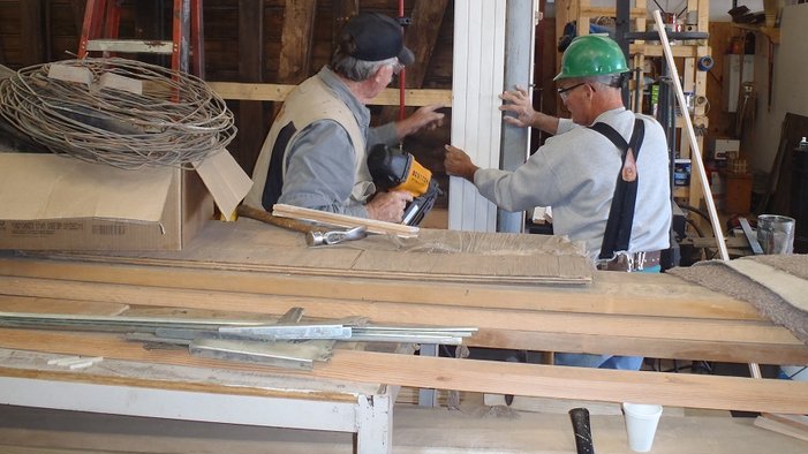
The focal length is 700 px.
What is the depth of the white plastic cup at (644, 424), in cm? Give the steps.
Opposite edges: (642, 404), (642, 452)
Physical span ≈ 9.4 cm
Apparent span = 452 - 404 = 48 px
Distance = focal length × physical span / apparent span = 700 × 9.4 / 48 = 137.1 cm
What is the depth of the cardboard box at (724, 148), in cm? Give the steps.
Opposite edges: (712, 148), (739, 148)
Physical span ≈ 37.2 cm
Apparent span = 739 - 712 = 27 px
Distance = focal length × physical span / apparent span = 700 × 37.2 / 27 = 964.4 cm
